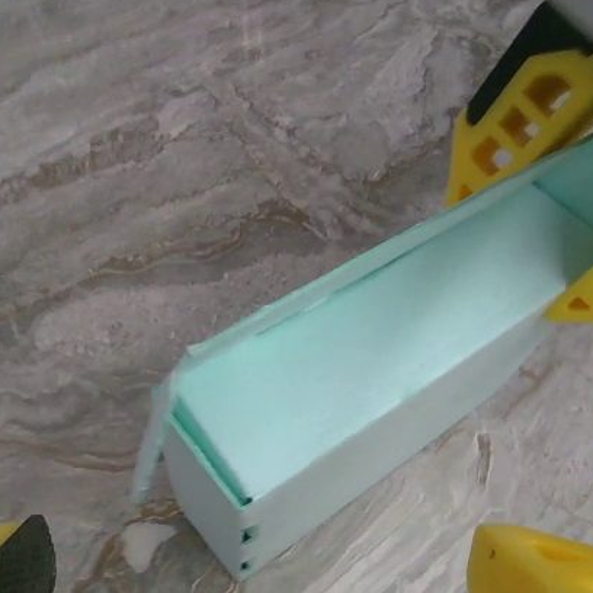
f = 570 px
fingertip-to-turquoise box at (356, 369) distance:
2.8 in.
